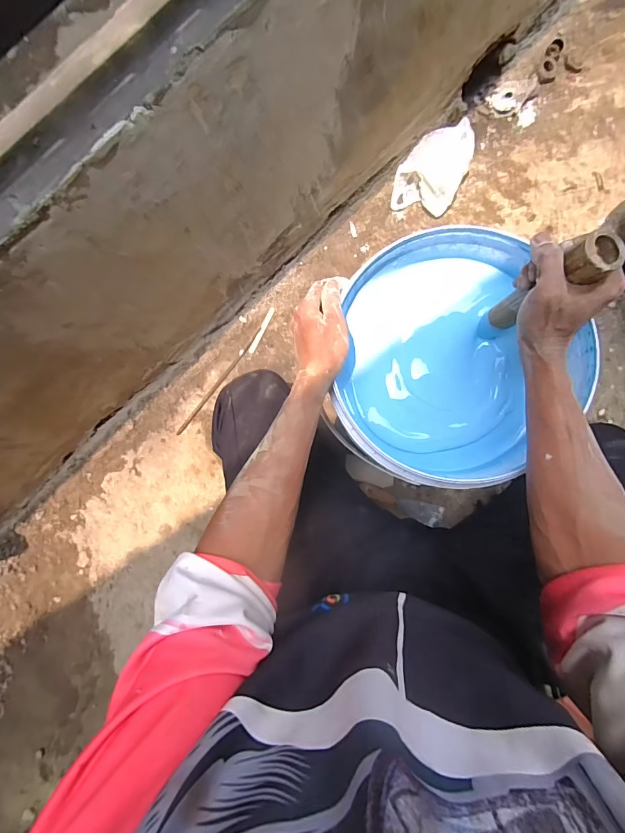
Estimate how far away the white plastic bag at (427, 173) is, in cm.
82.0
